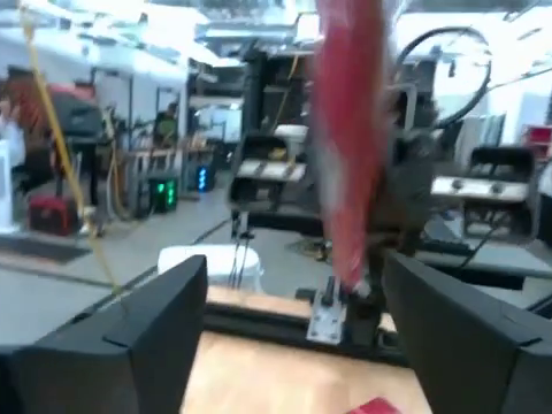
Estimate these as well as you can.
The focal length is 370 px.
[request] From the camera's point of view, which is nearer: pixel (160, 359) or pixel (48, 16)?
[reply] Pixel (160, 359) is closer to the camera.
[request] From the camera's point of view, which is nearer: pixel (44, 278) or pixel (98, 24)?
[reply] Pixel (44, 278) is closer to the camera.
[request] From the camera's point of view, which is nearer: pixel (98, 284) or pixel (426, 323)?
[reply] Pixel (426, 323) is closer to the camera.
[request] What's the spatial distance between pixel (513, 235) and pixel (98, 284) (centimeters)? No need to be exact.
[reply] Somewhere around 298 cm.
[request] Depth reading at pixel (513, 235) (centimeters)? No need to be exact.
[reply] Roughly 21 cm.
